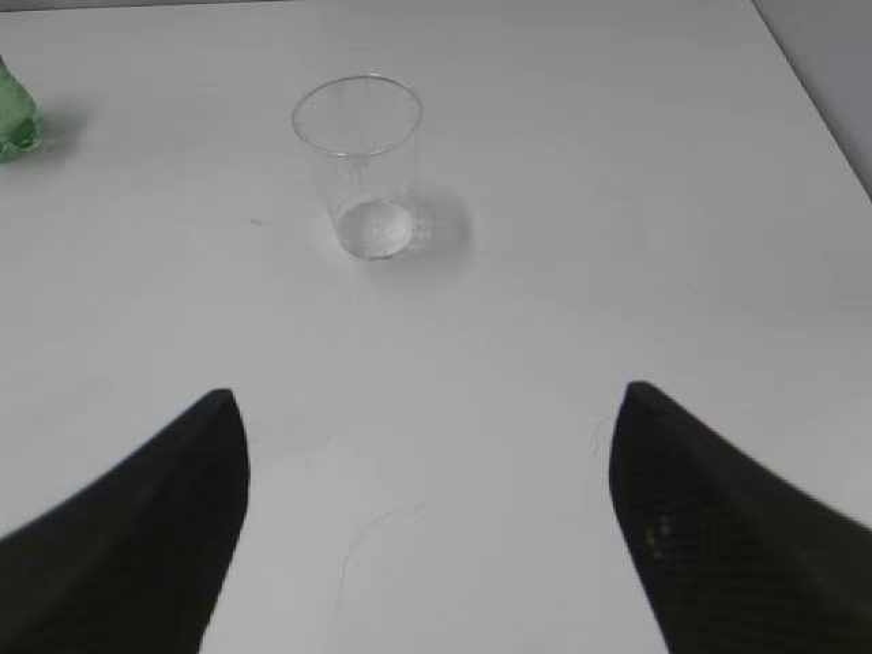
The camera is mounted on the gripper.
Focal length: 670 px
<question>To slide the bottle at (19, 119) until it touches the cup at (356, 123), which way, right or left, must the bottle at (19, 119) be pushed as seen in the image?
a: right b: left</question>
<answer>a</answer>
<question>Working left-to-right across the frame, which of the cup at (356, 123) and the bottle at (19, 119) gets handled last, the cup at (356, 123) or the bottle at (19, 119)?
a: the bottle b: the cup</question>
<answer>b</answer>
